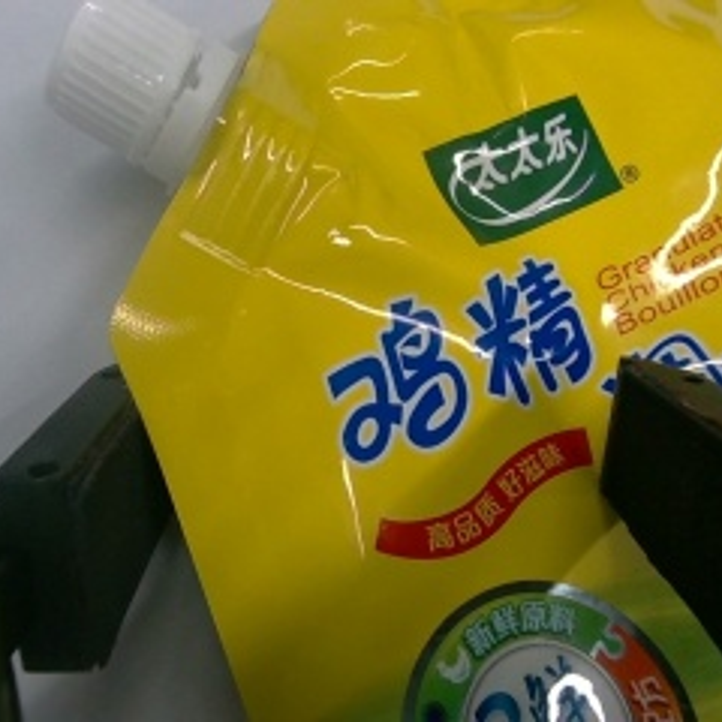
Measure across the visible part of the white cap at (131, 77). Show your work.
Actual size ≈ 2.2 cm
Endpoints: (64, 39), (208, 121)
Size in pixels = √((208 − 64)² + (121 − 39)²) = 166 px
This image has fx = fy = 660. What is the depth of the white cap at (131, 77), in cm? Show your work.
Depth = focal length × actual size / size in pixels = 660 × 2.2 / 166 = 8.7 cm
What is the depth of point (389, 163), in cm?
10.7
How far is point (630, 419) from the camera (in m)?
0.086
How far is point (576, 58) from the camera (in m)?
0.120
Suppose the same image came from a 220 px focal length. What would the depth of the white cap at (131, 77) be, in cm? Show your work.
Depth = focal length × actual size / size in pixels = 220 × 2.2 / 166 = 2.9 cm
